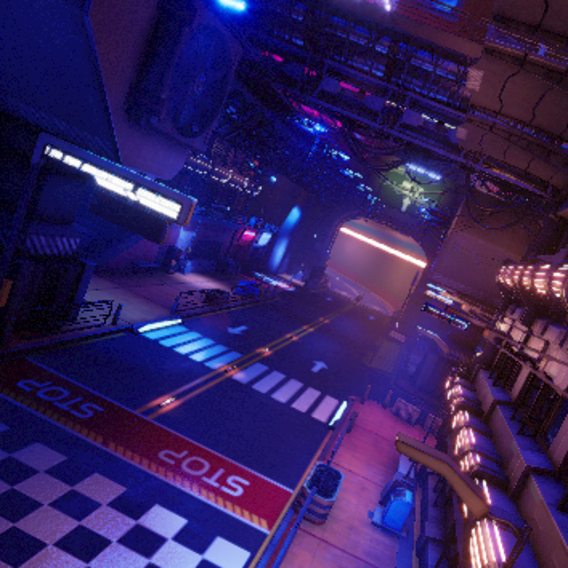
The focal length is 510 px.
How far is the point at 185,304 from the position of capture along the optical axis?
33088mm

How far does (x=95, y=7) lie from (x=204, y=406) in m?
13.3

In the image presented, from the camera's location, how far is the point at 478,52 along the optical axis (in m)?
25.4

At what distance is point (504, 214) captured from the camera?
30098 millimetres

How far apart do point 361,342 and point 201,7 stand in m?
31.7

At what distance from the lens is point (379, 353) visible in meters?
42.3

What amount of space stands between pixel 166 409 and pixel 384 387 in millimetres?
17745

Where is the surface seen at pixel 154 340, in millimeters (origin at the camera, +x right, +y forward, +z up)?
(-5984, 25218, -2805)

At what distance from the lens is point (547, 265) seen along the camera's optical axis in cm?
1196

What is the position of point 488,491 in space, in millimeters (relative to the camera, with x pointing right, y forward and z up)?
(3951, 9250, -4016)

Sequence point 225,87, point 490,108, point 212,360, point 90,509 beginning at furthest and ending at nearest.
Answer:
point 212,360, point 225,87, point 490,108, point 90,509

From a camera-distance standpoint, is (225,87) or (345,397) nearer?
(225,87)

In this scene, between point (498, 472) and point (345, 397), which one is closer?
point (498, 472)

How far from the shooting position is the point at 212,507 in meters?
14.1

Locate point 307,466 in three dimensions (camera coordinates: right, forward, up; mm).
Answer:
(913, 18396, -6698)

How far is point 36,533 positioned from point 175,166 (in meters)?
14.2

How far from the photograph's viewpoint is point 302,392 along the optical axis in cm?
2592

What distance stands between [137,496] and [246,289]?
27.7m

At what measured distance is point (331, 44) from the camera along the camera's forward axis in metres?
29.6

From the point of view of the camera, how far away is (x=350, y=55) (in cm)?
2933

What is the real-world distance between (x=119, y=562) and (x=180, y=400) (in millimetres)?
8911

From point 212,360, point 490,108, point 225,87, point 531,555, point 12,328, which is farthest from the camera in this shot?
point 212,360

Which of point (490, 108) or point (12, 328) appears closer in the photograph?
point (490, 108)
